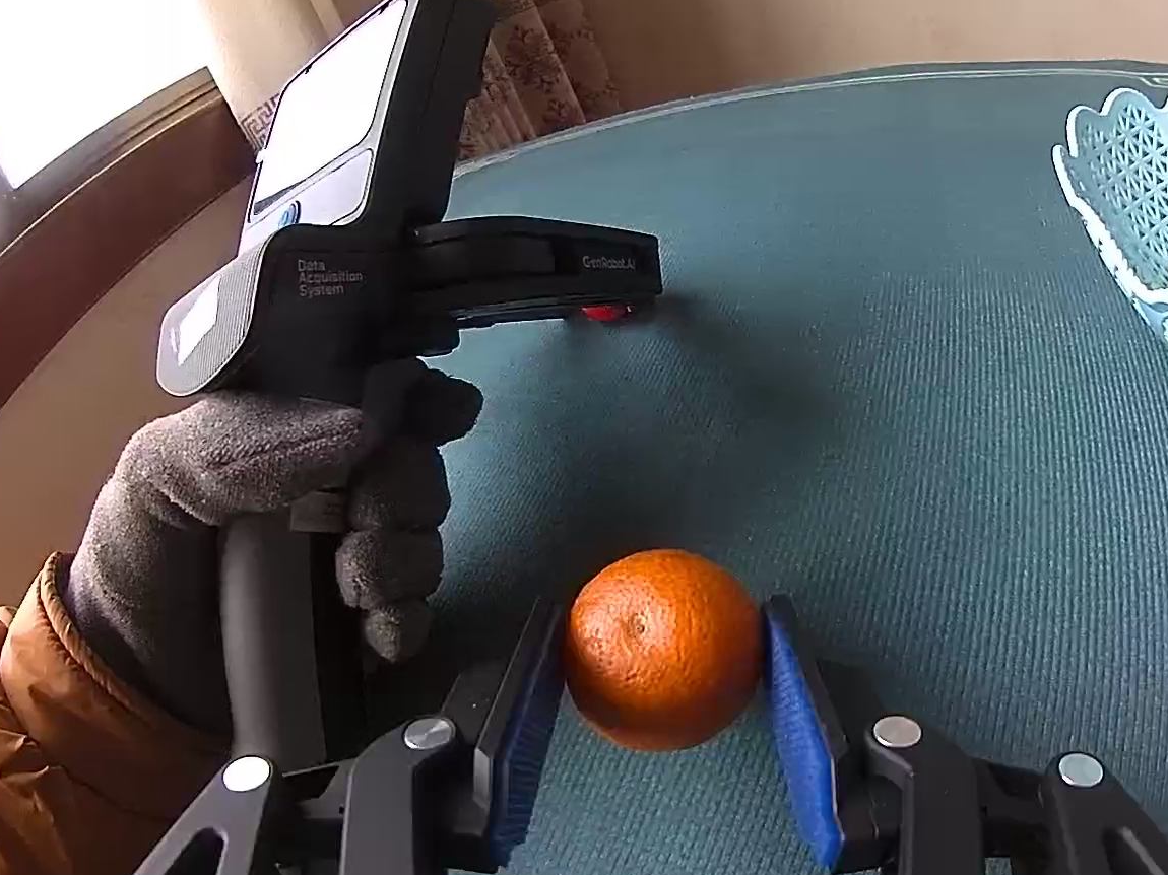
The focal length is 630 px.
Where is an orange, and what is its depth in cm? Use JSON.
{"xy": [659, 629], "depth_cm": 10.6}
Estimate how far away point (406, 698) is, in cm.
16.8
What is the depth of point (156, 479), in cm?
11.0
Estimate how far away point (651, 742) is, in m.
0.108
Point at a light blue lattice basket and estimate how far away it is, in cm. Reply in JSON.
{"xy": [1156, 181], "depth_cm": 17.1}
